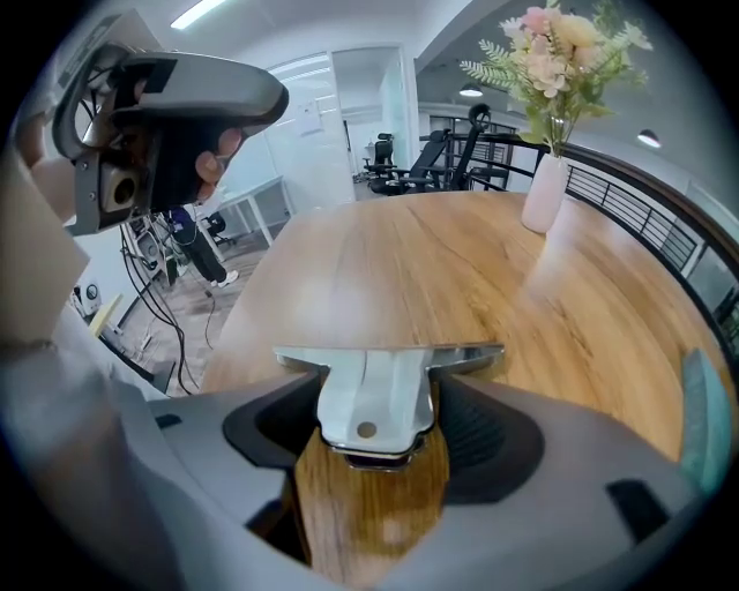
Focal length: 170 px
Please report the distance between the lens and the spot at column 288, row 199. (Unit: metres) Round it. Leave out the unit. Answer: 2.4
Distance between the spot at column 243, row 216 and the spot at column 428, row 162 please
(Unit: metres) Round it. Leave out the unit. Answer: 2.8
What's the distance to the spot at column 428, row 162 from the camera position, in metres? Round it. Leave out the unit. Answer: 1.5
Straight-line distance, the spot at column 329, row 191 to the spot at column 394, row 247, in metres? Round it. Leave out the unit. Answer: 2.8
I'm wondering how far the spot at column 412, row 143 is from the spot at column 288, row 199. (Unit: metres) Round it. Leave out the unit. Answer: 2.1
